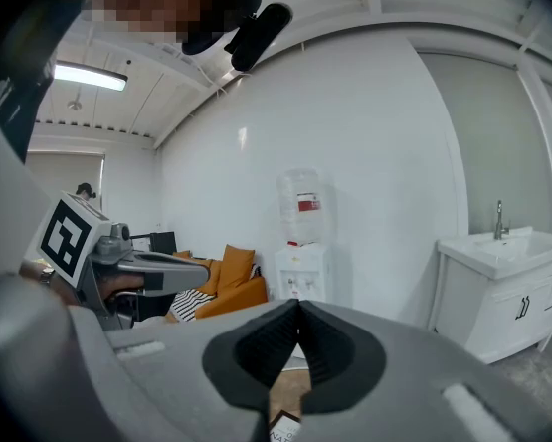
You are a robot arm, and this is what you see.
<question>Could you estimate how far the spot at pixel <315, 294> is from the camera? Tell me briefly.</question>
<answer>Looks like 31.4 inches.</answer>
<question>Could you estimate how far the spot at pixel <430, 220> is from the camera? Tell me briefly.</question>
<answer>Looks like 26.2 inches.</answer>
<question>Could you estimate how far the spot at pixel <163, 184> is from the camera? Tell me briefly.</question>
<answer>Looks like 97.6 inches.</answer>
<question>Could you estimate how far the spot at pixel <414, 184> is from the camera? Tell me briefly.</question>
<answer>Looks like 27.9 inches.</answer>
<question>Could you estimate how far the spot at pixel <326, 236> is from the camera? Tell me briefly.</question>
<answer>Looks like 40.9 inches.</answer>
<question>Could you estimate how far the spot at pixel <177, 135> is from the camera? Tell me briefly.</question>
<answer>Looks like 86.0 inches.</answer>
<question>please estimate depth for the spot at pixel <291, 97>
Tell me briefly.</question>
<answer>I'd say 43.5 inches.</answer>
